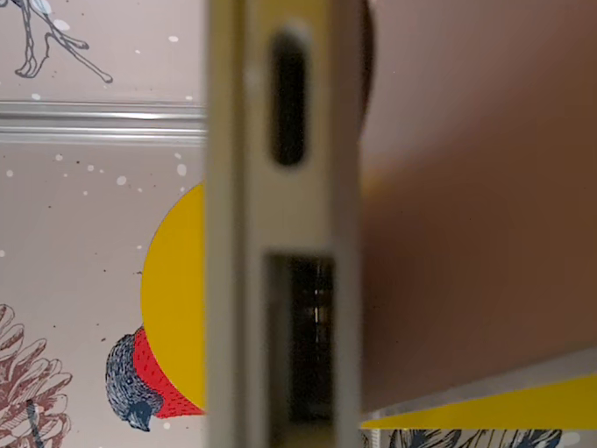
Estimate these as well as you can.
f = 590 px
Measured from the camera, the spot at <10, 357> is 0.739 m away.
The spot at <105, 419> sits 0.726 m from the camera.
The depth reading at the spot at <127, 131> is 0.790 m.
